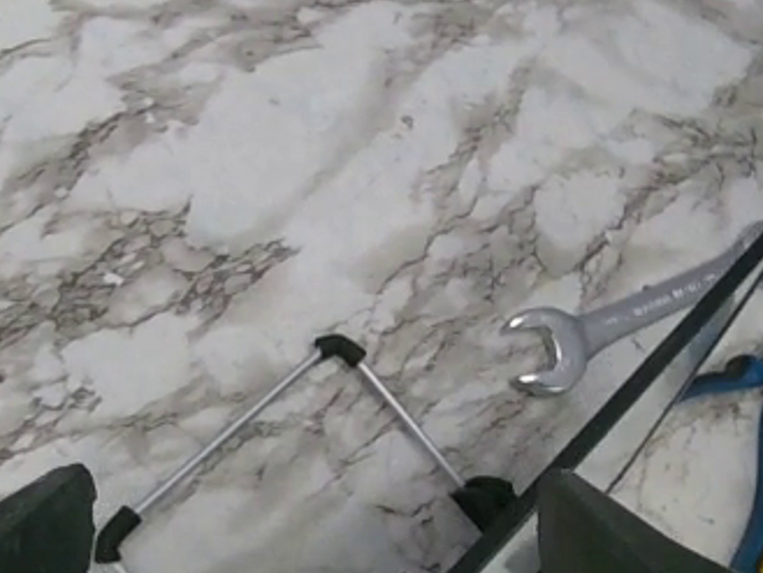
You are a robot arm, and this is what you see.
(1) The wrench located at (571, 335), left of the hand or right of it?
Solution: Pretty sure it's right.
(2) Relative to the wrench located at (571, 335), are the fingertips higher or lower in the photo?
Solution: The fingertips are lower in the photo.
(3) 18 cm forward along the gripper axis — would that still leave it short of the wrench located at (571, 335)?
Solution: yes
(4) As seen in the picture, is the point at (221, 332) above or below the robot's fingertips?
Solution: In the picture, the point at (221, 332) is above the robot's fingertips.
